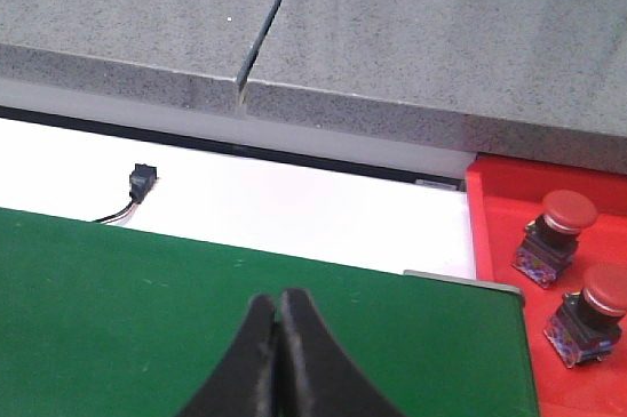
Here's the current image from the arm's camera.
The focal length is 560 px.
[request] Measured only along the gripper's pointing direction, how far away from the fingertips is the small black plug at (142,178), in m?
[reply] 0.383 metres
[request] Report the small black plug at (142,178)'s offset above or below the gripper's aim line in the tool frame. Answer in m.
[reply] down by 0.105 metres
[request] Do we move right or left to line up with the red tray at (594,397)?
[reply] right
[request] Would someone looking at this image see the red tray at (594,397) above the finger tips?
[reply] no
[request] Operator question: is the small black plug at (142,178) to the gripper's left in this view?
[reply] yes
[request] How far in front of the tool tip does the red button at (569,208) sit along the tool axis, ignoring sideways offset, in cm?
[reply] 28.7 centimetres
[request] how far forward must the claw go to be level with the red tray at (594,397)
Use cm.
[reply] 21.6 centimetres
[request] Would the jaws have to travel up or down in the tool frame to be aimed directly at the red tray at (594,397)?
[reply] down
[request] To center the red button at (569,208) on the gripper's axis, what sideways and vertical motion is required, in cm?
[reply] right by 21.1 centimetres, down by 9.2 centimetres
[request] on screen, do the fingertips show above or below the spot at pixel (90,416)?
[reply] above
